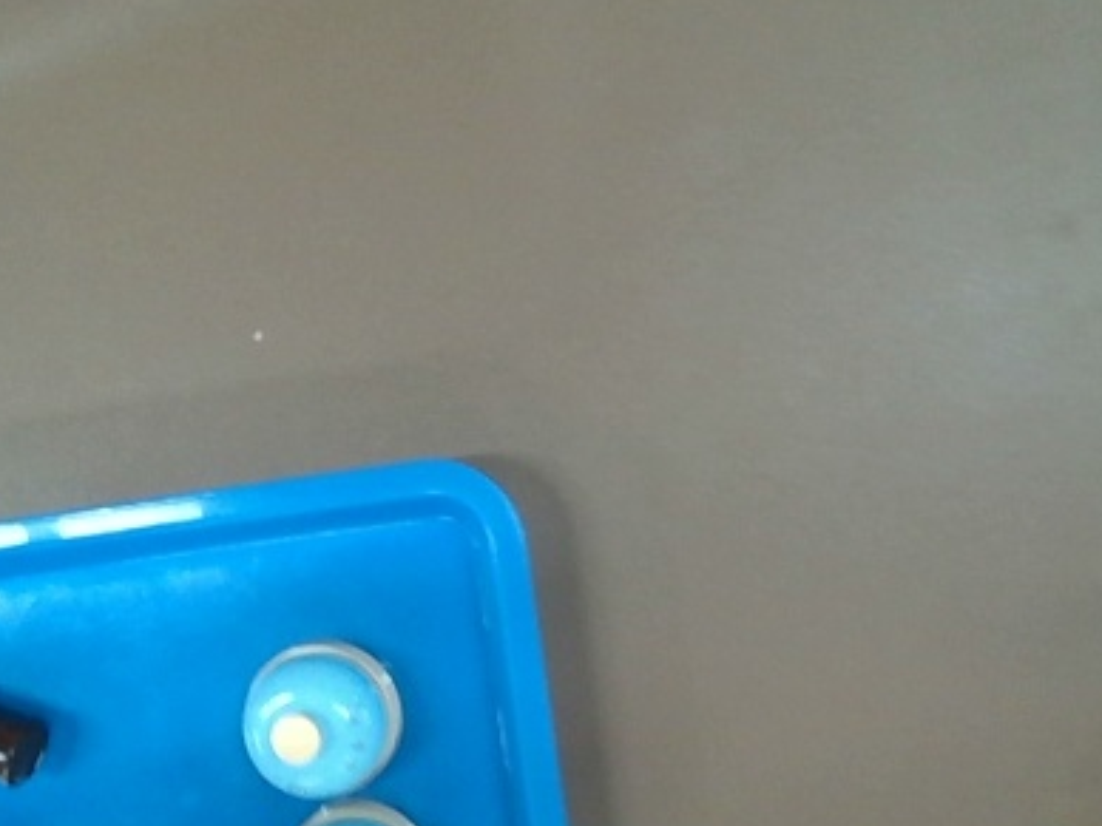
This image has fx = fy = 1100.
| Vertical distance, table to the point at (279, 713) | 0.04 m |
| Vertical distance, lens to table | 0.46 m |
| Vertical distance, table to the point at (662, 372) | 0.00 m |
